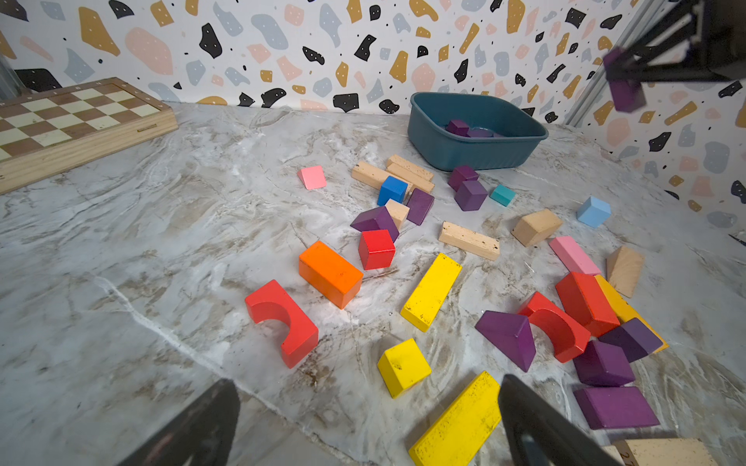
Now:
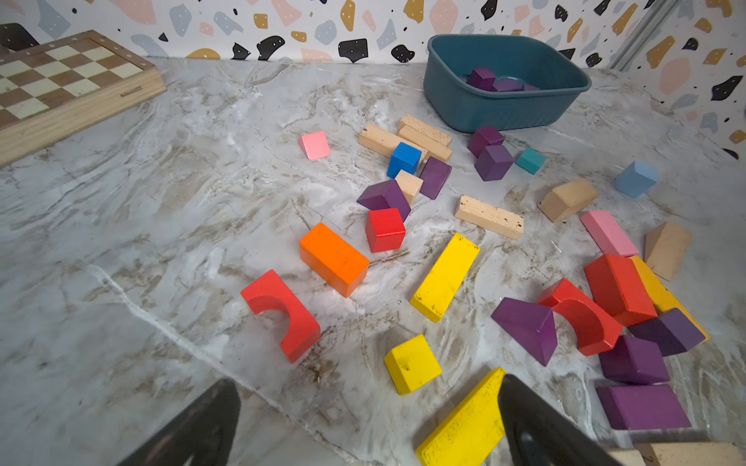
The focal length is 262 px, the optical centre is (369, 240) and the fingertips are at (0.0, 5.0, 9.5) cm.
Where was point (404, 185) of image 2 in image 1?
[393, 212]
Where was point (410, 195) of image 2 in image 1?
[398, 220]
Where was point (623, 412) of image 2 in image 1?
[599, 412]
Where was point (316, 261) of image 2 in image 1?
[314, 274]
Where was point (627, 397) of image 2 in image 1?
[601, 398]
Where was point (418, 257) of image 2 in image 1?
[407, 274]
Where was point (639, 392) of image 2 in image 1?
[611, 393]
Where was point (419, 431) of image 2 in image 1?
[412, 432]
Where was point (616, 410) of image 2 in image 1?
[592, 411]
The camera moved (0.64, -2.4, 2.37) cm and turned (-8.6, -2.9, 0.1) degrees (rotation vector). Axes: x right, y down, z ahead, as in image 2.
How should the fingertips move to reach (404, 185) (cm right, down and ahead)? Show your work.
In image 1: (393, 212)
Lens distortion: small, but non-square pixels can throw off triangulation
Depth by eye ≈ 29.2 cm
Right of the camera ≈ 4.0 cm
Down from the camera ≈ -5.7 cm
Offset = (right, down, depth) - fingertips = (4.0, -5.7, 29.2) - (0.0, 5.0, 9.5) = (4.0, -10.7, 19.7) cm
Between the fingers? no
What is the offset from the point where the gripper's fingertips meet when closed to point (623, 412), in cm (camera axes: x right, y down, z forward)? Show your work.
In image 1: (599, 412)
Lens distortion: small
With the camera's turn undone = (599, 412) rotated by (8.6, 2.9, -0.1) degrees = (603, 366)
Shift in y = 366 - 412 = -46 px
Pixels from centre = 366 - 240 = 126 px
Depth = (focal length · move down - pixels from centre · move ahead) / shift = (262 · (-2.4) - 126 · 2.37) / (-46) = (-628.8 - 298.62) / (-46) = -927.42 / (-46) = 20.2 cm
Right of the camera ≈ 19.8 cm
Down from the camera ≈ 12.4 cm
Offset = (right, down, depth) - fingertips = (19.8, 12.4, 20.2) - (0.0, 5.0, 9.5) = (19.8, 7.4, 10.7) cm
Between the fingers? no
